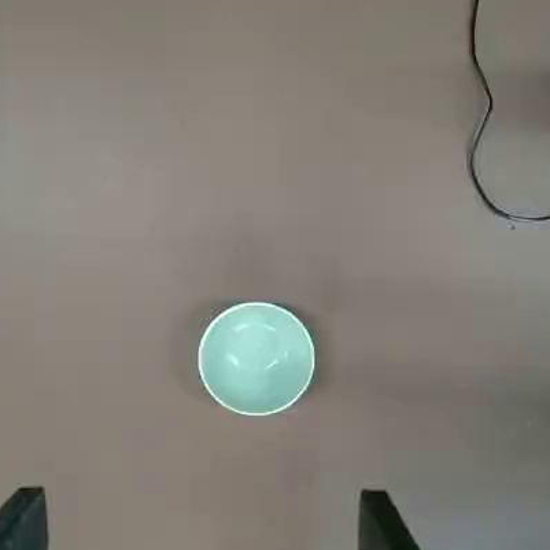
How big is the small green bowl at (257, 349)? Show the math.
Actual size ≈ 12.7 cm
Edge pixels: (198, 358), (314, 358)
Apparent size = 314 - 198 = 116 px
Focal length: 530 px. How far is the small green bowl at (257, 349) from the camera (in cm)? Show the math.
Depth = focal length · actual size / apparent size = 530 · 12.7 / 116 = 58.0 cm
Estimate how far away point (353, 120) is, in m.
0.564
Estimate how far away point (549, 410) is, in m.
0.608
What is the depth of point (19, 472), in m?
0.638
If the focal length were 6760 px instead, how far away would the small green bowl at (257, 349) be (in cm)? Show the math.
Depth = focal length · actual size / apparent size = 6760 · 12.7 / 116 = 740.1 cm
